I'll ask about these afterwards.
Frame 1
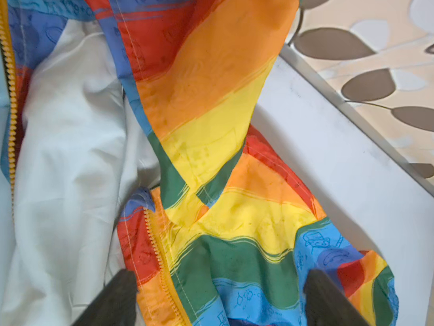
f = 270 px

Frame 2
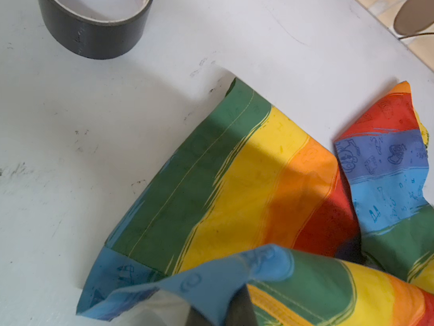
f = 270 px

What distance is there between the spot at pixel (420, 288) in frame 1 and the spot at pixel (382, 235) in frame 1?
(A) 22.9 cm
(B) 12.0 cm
(A) 22.9 cm
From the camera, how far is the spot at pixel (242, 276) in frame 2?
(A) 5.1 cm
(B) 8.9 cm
(B) 8.9 cm
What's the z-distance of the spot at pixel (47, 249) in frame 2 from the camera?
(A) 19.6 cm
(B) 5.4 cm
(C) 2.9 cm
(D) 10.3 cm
(A) 19.6 cm
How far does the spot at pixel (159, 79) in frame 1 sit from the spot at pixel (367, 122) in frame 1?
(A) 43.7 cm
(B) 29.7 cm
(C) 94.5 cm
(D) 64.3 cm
(A) 43.7 cm
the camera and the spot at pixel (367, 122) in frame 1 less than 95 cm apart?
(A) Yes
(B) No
(A) Yes
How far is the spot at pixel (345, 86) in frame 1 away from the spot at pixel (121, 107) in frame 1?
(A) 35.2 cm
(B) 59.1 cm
(A) 35.2 cm
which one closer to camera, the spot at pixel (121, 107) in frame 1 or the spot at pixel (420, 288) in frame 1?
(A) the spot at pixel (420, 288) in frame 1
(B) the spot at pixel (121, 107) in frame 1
(B) the spot at pixel (121, 107) in frame 1
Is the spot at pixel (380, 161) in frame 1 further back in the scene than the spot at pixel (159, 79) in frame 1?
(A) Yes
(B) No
(A) Yes
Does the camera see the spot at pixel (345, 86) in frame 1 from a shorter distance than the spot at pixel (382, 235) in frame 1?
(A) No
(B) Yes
(B) Yes
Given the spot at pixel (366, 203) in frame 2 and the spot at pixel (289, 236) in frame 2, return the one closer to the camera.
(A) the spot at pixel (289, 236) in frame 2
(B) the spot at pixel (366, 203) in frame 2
(A) the spot at pixel (289, 236) in frame 2
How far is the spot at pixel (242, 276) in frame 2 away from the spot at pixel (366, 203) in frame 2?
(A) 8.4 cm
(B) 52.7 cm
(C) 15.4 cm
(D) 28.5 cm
(D) 28.5 cm
